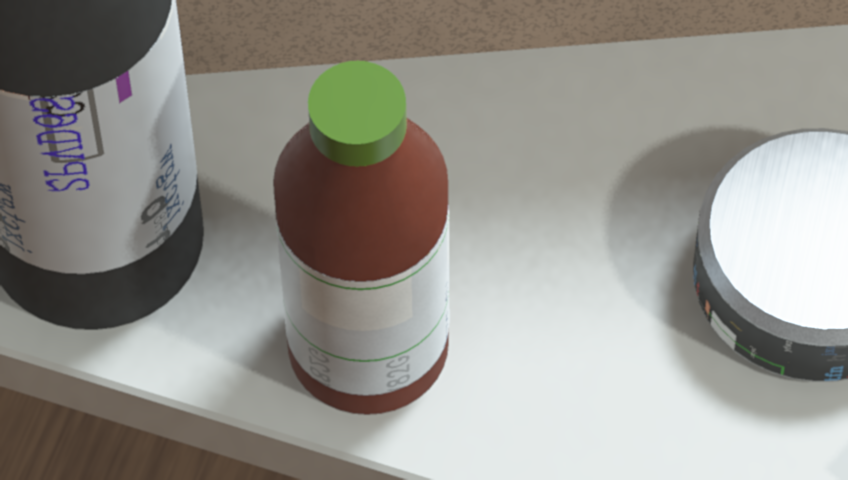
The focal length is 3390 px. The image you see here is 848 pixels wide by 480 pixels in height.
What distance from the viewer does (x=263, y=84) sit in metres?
1.218

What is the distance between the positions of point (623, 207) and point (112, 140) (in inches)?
8.24

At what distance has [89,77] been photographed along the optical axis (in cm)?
103.4

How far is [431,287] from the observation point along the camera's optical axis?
1097mm

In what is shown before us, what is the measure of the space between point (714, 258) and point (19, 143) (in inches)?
9.46

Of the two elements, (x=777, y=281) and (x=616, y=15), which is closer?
(x=777, y=281)

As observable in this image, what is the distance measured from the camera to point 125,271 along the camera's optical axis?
1139mm

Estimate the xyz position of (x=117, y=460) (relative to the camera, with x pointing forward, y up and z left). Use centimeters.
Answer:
(184.7, -12.0, 16.7)

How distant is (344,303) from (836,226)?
178 mm

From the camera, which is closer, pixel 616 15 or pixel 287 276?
pixel 287 276

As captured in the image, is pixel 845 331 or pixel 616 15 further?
pixel 616 15

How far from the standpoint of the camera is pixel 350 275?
1.068 metres

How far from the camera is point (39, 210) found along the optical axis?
1100mm

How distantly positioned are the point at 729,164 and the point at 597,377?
0.086m

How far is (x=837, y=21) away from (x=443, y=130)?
149mm

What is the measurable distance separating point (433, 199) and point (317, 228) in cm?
3.8

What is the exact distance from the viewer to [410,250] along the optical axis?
106.4 centimetres

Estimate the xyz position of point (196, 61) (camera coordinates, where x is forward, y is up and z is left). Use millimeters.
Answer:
(1213, 64, 81)

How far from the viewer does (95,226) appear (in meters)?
1.108

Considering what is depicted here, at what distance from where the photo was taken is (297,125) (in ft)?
3.967

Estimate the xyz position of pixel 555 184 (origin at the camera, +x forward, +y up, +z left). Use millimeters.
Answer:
(1196, 20, -46)
